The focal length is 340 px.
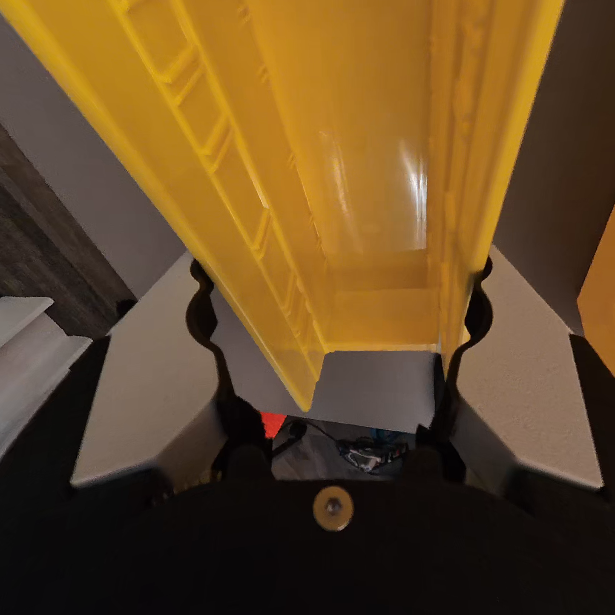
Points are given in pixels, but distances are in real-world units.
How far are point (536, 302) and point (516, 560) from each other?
0.066m

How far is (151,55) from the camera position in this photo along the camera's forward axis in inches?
3.80

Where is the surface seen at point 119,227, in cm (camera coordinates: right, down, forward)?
(-17.1, -7.7, 33.1)

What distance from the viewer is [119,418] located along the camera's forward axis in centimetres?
7.4

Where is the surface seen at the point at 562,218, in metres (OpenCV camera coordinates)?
(0.163, -0.057, 0.197)

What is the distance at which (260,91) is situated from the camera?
0.506 ft

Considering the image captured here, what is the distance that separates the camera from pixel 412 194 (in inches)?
7.72

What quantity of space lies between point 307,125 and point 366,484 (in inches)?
6.99

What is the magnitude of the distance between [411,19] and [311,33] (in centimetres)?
4.5

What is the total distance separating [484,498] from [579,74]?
200 millimetres

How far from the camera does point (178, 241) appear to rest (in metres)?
0.320

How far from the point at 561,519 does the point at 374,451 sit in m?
2.427

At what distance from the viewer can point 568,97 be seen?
0.496 feet

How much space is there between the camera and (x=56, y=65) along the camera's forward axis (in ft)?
0.247

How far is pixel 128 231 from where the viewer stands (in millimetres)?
332

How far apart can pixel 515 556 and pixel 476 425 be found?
2.2cm

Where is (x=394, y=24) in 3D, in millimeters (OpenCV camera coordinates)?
(39, -126, 136)

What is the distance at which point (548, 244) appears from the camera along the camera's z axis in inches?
8.37
